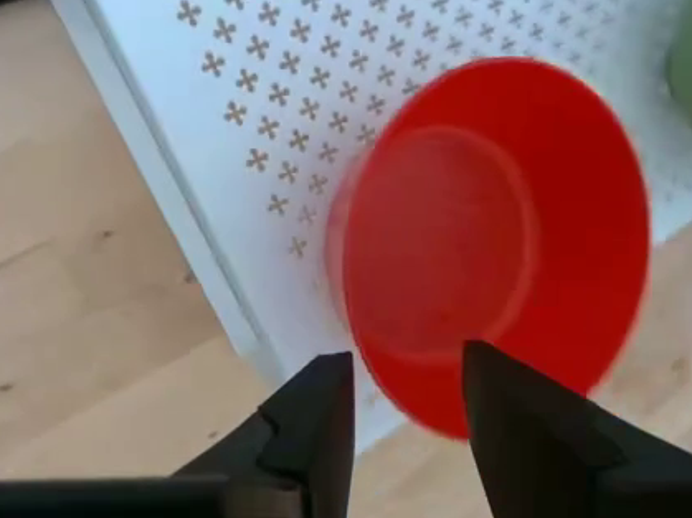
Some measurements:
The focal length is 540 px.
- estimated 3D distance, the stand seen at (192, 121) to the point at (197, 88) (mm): 11
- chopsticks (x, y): Can't see any chopsticks
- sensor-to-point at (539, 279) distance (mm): 212
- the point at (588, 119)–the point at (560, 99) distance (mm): 12
